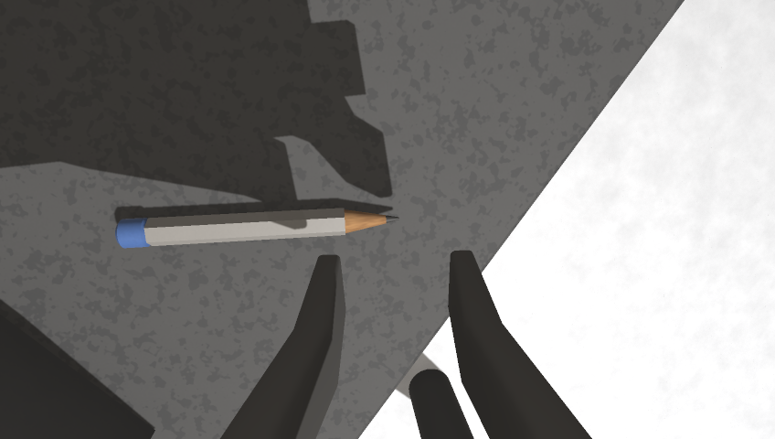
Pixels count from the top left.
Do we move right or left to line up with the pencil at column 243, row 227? Hmm, left.
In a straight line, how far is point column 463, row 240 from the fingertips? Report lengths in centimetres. The fingertips are 5.2 cm from point column 463, row 240.
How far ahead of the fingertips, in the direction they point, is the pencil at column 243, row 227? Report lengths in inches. It's 1.2 in.
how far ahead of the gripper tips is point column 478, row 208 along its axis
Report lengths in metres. That'd be 0.047 m.
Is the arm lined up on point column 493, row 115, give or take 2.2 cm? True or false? false
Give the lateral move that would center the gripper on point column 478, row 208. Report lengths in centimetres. Estimate: 3.0 cm to the right.
